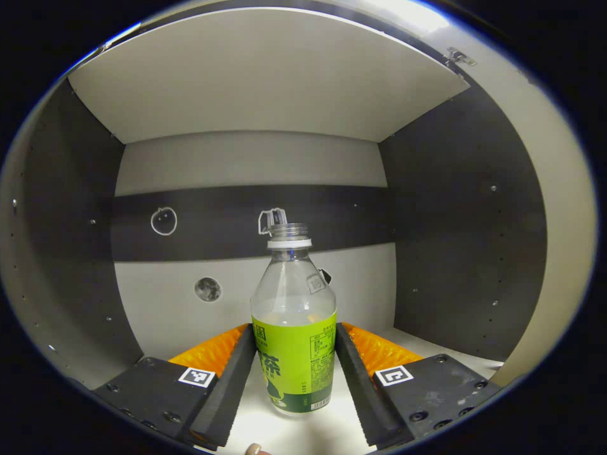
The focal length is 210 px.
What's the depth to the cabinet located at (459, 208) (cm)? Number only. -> 22.3
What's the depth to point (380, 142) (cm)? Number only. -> 37.3
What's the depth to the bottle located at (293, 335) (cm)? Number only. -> 10.6
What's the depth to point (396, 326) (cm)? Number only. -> 35.0
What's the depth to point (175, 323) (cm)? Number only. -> 24.2
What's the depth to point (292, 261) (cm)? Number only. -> 12.9
